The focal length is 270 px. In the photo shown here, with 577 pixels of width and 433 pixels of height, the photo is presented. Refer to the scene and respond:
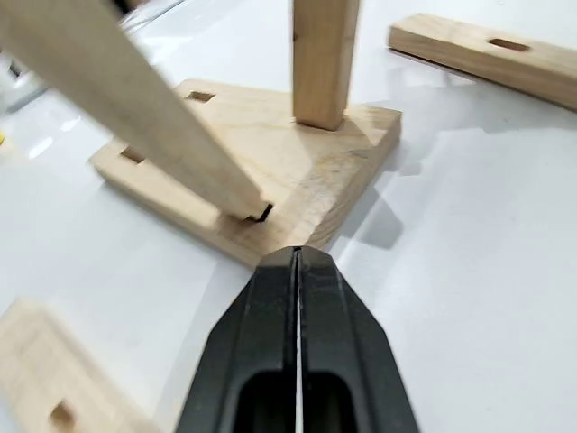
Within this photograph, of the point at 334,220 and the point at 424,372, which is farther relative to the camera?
the point at 334,220

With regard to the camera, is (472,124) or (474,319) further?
(472,124)

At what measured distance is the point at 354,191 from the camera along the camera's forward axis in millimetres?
160

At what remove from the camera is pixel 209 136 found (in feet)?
0.308

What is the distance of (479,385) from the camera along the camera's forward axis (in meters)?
0.106

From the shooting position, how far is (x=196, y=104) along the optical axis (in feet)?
0.735

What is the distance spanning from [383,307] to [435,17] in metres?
0.263

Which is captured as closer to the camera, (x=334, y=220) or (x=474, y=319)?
(x=474, y=319)

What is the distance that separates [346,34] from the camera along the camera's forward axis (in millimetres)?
140

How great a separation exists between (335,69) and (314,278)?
131 mm

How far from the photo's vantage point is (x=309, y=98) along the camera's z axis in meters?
0.170

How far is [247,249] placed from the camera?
0.435 ft

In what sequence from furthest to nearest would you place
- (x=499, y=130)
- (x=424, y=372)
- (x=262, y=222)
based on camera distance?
(x=499, y=130)
(x=262, y=222)
(x=424, y=372)

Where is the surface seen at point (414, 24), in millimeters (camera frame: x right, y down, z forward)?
(105, -185, 239)

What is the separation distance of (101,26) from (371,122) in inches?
5.79

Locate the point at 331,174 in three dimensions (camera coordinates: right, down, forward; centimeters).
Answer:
(2.1, -3.5, 15.5)

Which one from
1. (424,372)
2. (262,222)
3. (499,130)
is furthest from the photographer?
(499,130)

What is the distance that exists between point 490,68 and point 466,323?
0.616 feet

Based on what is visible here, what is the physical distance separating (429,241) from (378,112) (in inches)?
3.66

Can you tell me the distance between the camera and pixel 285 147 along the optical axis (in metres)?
0.170

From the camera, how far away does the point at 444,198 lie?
15.4cm

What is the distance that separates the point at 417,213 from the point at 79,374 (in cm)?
19.1

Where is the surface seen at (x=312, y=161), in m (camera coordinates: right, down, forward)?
(0.011, -0.044, 0.162)
